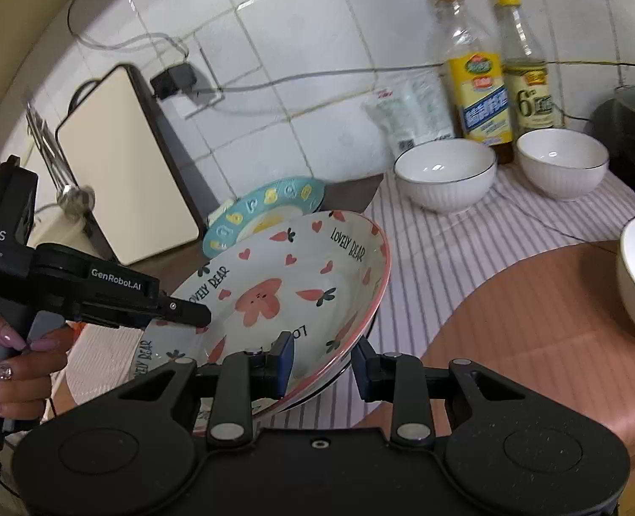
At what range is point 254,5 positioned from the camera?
340mm

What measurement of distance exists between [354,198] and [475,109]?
21.6 cm

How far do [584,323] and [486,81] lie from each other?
1.019 feet

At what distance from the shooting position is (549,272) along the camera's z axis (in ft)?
0.741

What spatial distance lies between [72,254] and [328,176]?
0.431m

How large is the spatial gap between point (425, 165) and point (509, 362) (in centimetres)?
26.2

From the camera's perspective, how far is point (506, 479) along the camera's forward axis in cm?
3.7

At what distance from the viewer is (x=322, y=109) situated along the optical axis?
44.5 cm

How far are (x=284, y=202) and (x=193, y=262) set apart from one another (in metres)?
0.179

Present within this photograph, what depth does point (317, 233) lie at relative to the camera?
233 mm

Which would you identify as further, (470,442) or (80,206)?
(80,206)

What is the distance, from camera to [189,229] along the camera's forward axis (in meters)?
0.535

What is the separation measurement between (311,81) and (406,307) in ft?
1.155

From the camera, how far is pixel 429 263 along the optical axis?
0.967 ft

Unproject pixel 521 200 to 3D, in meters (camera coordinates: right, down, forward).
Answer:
(0.239, -0.070, 0.310)

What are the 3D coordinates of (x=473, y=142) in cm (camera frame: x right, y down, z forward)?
(19.1, -14.3, 33.4)

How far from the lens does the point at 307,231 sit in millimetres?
238

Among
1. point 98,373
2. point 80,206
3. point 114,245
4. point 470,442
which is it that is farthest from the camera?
point 114,245

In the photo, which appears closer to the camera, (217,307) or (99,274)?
(99,274)

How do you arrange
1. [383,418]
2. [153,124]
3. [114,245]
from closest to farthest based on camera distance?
[383,418] → [153,124] → [114,245]

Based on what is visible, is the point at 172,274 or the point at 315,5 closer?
the point at 315,5

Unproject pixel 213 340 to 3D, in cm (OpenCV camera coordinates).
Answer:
(-7.6, 6.0, 21.6)

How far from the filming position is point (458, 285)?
0.261m
